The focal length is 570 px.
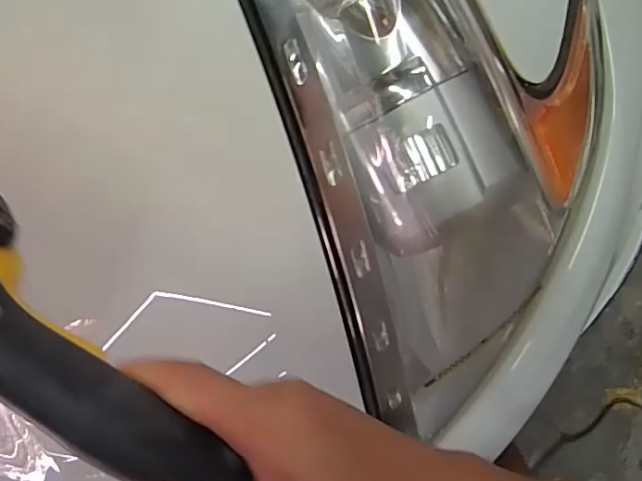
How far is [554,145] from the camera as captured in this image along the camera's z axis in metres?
0.333

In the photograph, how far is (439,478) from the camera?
0.196m

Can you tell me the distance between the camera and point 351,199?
324 millimetres

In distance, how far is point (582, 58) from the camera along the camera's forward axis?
0.314 metres

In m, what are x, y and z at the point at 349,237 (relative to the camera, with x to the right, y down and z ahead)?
(0.017, -0.001, 0.334)

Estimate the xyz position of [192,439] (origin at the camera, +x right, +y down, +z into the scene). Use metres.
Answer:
(-0.041, 0.070, 0.186)

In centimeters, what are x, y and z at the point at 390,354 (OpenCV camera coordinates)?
(5.0, 7.7, 38.7)

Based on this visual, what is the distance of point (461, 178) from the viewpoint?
0.311m

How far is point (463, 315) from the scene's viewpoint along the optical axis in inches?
17.51

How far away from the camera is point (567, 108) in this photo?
0.325 meters

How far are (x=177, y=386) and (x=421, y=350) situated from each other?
0.267 m

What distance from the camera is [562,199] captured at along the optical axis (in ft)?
1.127

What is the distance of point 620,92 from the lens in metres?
0.356
